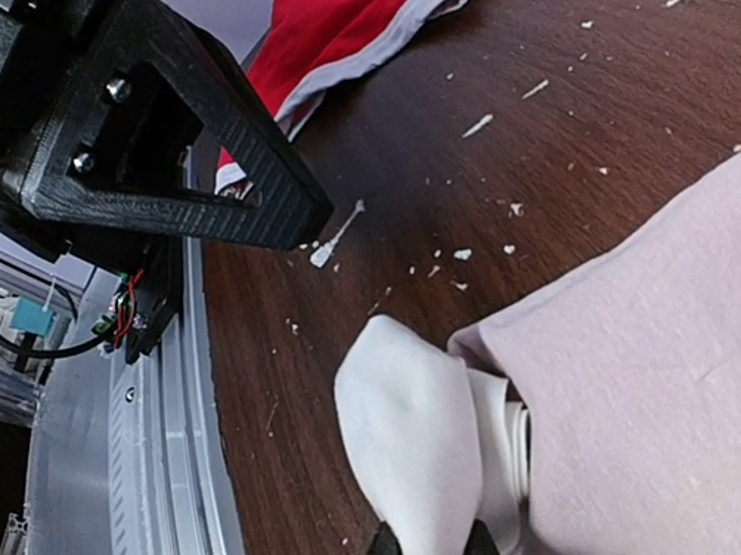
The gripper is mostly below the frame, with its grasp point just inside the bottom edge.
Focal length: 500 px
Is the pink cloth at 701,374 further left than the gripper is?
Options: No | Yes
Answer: No
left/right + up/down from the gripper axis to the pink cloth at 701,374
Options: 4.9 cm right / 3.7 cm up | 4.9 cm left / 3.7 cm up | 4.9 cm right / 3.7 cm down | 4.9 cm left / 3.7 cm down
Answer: 4.9 cm right / 3.7 cm up
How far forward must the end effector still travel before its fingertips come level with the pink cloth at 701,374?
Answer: 0.5 cm
